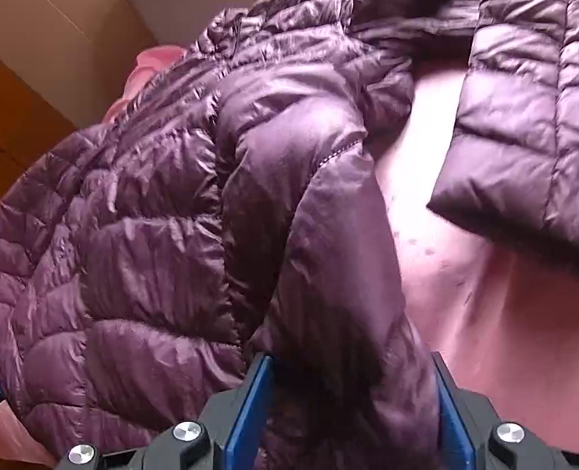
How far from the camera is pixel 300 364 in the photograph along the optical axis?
10.5cm

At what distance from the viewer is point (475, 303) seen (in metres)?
0.14

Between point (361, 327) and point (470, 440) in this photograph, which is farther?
point (361, 327)

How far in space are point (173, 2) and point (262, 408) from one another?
4.126 ft

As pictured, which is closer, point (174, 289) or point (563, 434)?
point (563, 434)

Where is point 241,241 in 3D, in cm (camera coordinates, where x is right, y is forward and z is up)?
(-1.7, 13.5, -0.2)

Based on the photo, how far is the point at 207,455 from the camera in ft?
0.22

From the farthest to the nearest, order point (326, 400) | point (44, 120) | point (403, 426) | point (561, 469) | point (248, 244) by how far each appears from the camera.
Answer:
point (44, 120), point (248, 244), point (326, 400), point (403, 426), point (561, 469)

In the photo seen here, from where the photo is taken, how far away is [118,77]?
1.40 meters

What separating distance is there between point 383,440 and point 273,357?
0.04 metres

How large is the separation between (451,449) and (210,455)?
0.06m

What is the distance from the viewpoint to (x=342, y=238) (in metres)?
0.10

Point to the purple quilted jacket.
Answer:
[133,242]

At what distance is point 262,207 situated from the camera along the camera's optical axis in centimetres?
12.5

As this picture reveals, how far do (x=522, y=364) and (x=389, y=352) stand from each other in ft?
0.25

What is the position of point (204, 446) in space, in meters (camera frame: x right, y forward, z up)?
(-0.019, 0.068, -0.044)

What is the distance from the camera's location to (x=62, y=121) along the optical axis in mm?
1564

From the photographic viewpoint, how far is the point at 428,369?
8.8 cm
